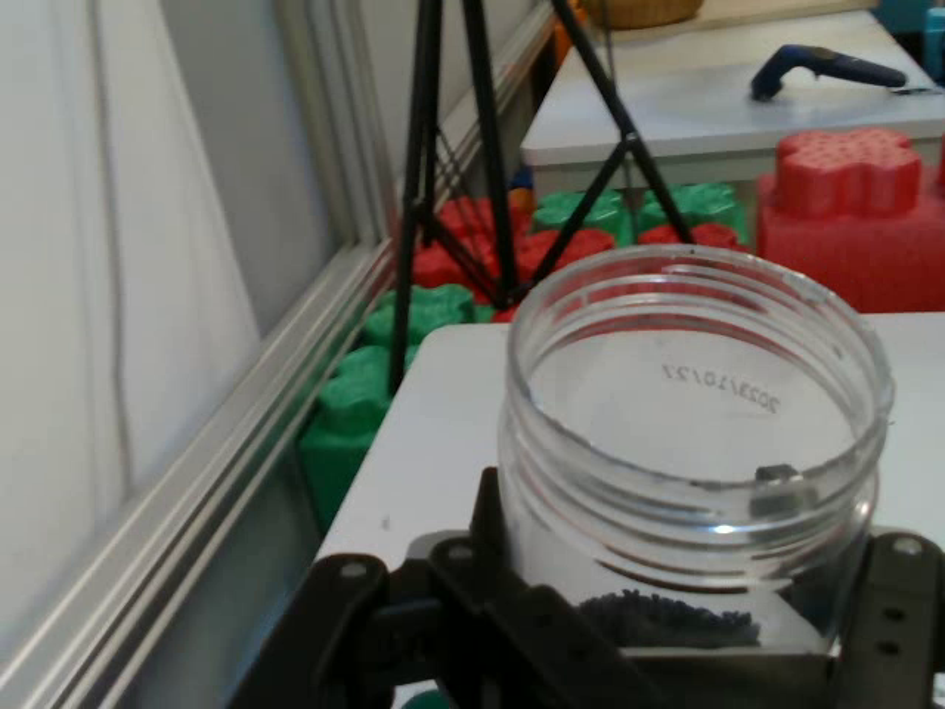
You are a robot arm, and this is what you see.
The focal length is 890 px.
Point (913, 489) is 0.0 cm above the tabletop.
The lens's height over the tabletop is 39.8 cm.
